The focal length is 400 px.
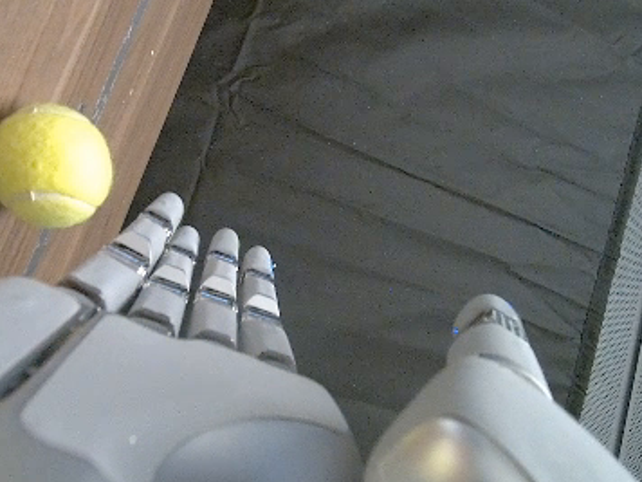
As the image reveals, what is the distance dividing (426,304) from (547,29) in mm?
509

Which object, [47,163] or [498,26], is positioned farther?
[498,26]

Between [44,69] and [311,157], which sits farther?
[311,157]

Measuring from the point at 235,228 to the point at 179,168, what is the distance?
12.1 cm

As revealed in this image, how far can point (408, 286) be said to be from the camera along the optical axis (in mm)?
697

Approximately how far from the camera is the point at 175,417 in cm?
5.6

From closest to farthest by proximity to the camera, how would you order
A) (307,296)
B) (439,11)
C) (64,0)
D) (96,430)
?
(96,430) → (64,0) → (307,296) → (439,11)

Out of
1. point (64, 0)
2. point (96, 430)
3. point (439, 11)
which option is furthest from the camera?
point (439, 11)

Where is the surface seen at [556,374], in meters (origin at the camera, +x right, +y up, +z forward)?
(0.394, -0.215, 0.779)

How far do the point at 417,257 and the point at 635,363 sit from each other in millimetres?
1122

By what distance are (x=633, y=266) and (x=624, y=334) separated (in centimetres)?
20.1

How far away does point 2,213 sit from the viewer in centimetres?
22.5

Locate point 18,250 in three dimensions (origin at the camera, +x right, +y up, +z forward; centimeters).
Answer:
(-22.5, -0.6, 26.2)

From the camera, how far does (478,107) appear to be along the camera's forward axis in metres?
0.767

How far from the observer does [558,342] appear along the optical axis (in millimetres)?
787

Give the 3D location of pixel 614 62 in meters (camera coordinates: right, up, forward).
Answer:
(0.519, 0.300, 0.856)

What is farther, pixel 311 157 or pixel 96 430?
pixel 311 157

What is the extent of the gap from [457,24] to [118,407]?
833 millimetres

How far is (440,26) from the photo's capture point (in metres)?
0.747

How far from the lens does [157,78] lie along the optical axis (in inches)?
17.98

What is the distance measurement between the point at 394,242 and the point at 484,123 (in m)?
0.259

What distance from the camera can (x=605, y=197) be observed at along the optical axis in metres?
0.839

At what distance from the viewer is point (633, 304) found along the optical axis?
1462 millimetres
